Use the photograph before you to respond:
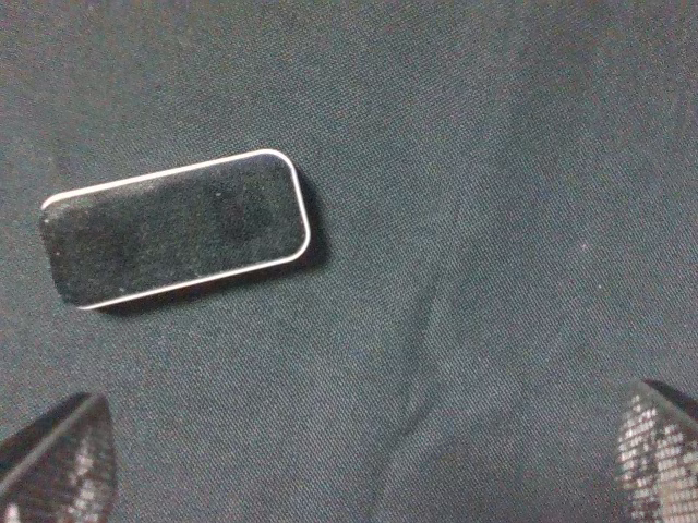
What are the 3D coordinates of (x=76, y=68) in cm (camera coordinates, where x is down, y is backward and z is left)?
(-10.0, -34.6, 14.1)

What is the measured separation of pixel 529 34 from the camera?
0.373 meters

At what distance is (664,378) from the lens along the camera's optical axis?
39.7 centimetres

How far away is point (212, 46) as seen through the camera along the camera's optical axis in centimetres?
35.2

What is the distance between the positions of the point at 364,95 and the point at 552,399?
20.6cm

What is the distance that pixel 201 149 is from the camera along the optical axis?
35.3 cm

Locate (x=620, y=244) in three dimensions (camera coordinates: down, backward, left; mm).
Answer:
(-10, -387, -155)

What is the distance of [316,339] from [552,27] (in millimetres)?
218

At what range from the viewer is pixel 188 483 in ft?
1.203

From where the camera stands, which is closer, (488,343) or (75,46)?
(75,46)

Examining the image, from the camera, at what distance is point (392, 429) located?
0.379m

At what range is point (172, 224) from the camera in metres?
0.322

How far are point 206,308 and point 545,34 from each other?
242 millimetres

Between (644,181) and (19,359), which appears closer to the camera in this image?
(19,359)

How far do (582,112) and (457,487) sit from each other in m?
0.227

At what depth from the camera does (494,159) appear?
0.375 meters

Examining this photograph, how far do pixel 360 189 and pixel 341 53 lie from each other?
0.073m

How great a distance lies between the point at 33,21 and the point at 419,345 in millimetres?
266

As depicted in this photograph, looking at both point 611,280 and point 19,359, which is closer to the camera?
point 19,359

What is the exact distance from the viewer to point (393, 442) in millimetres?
380

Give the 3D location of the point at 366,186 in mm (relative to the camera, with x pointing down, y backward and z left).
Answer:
(-42, -367, -9)
